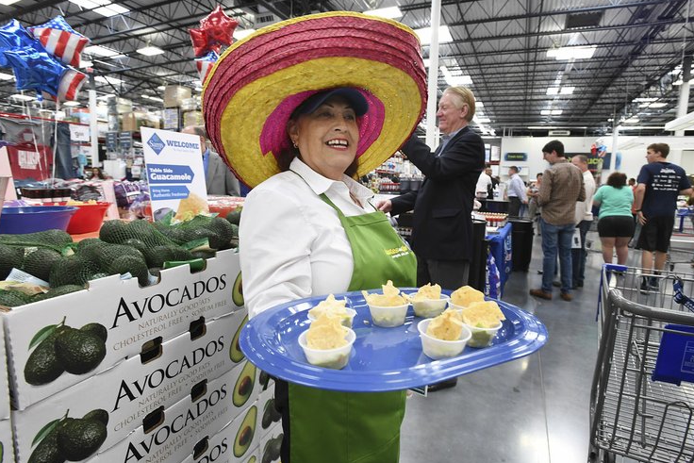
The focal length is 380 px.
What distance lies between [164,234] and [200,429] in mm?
742

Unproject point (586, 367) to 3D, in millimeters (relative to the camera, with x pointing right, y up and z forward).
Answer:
(2101, -1187, 3275)

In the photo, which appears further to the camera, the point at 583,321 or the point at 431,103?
the point at 431,103

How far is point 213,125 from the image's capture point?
142 centimetres

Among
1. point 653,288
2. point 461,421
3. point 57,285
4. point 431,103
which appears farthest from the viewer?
point 431,103

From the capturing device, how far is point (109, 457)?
41.6 inches

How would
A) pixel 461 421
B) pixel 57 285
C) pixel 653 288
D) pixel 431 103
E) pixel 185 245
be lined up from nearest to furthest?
1. pixel 57 285
2. pixel 185 245
3. pixel 653 288
4. pixel 461 421
5. pixel 431 103

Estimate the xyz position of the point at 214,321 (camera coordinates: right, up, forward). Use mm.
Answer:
(-500, -338, 1452)

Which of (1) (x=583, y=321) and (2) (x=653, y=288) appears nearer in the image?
(2) (x=653, y=288)

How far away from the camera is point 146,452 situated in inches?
46.5

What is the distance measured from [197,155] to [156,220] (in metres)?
0.45

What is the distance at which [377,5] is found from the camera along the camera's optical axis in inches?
438

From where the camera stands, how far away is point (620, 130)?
2852 centimetres

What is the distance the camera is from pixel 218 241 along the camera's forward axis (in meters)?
1.56

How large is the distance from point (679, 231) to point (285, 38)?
14154mm

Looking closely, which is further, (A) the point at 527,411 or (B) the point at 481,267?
(B) the point at 481,267

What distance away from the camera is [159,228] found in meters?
1.54

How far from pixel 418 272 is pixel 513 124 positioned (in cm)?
3052

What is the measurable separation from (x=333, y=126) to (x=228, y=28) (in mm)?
1810

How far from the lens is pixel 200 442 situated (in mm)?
1421

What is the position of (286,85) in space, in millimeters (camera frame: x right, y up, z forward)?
(-195, 471, 1222)

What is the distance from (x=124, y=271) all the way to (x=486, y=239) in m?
3.67

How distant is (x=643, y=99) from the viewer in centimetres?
1992
